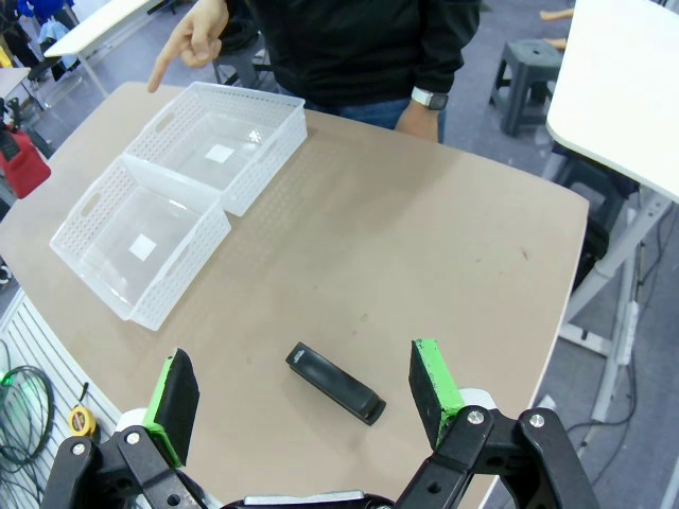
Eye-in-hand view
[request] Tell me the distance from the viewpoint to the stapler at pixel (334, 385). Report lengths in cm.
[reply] 38.9 cm.
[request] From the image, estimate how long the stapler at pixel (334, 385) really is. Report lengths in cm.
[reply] 11.9 cm.
